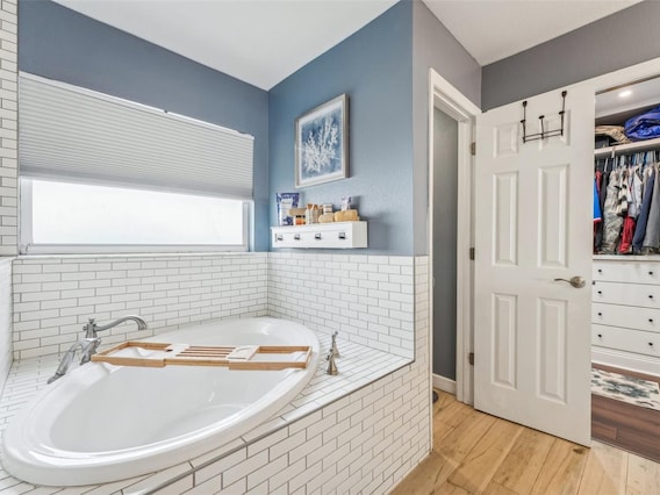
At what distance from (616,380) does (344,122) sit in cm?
307

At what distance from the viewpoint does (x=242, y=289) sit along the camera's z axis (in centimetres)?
245

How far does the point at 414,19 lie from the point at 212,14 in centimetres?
117

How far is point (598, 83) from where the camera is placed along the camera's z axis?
1.73 meters

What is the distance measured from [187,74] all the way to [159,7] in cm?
48

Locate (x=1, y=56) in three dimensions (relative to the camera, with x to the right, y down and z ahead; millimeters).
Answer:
(-1593, -927, 1485)

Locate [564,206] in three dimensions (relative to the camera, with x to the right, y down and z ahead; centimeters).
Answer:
(138, -24, 176)

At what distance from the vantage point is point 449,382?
236cm

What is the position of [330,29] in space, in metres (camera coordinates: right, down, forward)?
(0.01, -1.36, 1.89)

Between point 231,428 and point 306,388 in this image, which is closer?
point 231,428

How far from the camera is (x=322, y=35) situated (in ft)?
6.37

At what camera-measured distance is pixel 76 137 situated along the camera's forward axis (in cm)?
180

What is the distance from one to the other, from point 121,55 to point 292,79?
3.70 feet

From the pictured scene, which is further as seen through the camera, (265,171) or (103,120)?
(265,171)

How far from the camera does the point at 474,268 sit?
7.01 feet

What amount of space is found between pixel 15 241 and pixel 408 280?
202cm

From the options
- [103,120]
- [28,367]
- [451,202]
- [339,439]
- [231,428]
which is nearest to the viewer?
[231,428]

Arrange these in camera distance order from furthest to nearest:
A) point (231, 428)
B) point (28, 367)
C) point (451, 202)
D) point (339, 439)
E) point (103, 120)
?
point (451, 202), point (103, 120), point (28, 367), point (339, 439), point (231, 428)

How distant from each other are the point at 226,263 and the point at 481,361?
1996 millimetres

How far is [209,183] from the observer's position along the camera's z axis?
2346 millimetres

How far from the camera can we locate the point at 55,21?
1701 mm

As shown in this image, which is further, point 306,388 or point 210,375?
point 210,375

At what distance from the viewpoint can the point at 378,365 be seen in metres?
1.56
